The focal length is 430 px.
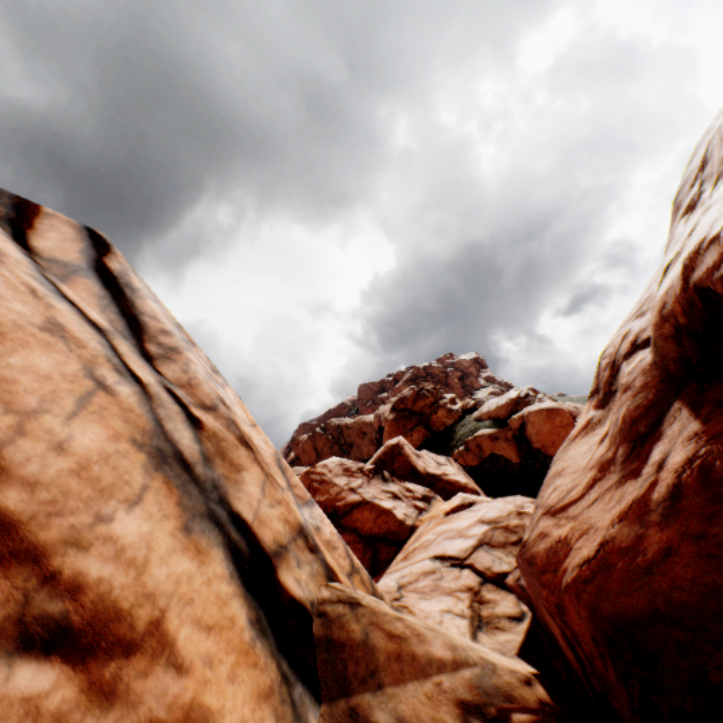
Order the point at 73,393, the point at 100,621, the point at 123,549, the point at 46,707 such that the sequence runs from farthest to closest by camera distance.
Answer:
the point at 73,393 > the point at 123,549 > the point at 100,621 > the point at 46,707

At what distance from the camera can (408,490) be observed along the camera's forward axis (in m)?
23.0

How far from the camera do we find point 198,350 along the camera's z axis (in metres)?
10.4

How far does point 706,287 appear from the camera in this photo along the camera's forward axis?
230 inches

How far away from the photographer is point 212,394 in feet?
28.4

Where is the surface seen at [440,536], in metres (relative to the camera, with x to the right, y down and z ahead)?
(2.75, 6.21, 15.20)

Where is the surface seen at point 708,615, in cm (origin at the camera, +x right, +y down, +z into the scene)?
(384, 283, 487)

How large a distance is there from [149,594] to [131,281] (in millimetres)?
6428

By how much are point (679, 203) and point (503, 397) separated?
40.5m

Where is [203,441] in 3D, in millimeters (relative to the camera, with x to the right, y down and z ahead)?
(-2722, 1388, 7233)

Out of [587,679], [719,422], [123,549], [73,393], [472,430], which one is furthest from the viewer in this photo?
[472,430]

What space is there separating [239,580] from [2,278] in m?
5.21

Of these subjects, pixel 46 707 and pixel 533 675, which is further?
pixel 533 675

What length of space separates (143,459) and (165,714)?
2902 mm

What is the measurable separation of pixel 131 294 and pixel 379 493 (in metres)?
16.5

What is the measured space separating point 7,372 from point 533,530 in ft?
28.7

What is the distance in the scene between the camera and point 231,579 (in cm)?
587

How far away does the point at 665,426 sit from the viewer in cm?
661

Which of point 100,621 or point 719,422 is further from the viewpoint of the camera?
point 719,422

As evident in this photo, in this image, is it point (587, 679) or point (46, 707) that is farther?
point (587, 679)

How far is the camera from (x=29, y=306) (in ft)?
18.3

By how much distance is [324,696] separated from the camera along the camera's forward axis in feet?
20.0

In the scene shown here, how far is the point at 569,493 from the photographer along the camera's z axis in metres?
8.18
